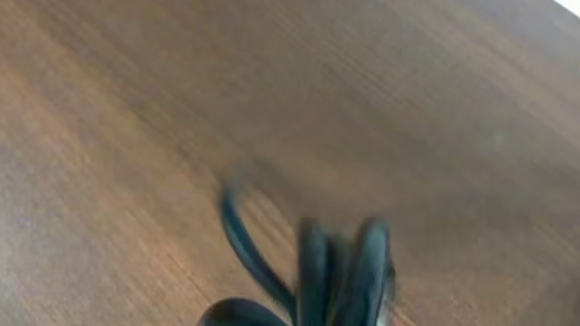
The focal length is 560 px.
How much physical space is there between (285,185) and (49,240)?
0.643ft

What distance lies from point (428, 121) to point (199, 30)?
0.242 m

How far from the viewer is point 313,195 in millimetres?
479

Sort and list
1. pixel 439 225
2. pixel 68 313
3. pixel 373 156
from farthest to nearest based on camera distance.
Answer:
pixel 373 156, pixel 439 225, pixel 68 313

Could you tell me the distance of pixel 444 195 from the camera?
484 millimetres

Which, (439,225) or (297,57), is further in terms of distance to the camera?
(297,57)

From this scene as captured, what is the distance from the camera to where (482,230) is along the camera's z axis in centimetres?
46.9

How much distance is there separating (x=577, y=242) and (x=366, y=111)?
0.712 feet

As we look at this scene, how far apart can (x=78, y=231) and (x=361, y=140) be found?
0.253m

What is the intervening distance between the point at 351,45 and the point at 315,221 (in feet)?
0.647

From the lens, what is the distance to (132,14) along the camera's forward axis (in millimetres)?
574

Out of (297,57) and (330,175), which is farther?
(297,57)

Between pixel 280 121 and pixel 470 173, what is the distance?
0.581 feet

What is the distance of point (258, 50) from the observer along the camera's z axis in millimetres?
557

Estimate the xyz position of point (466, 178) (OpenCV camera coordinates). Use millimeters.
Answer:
(158, 14, 494)

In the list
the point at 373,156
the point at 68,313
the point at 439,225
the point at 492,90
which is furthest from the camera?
the point at 492,90

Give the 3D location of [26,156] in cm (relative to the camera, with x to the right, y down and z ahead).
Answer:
(-22.5, -0.5, 48.8)

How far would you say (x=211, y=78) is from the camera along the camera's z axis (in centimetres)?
53.7

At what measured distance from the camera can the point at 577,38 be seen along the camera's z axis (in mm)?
584

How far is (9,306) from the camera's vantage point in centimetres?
42.2

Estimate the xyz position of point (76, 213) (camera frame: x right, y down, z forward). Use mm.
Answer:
(-174, 41, 462)

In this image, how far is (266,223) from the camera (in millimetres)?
464

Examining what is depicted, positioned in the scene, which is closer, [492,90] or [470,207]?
[470,207]
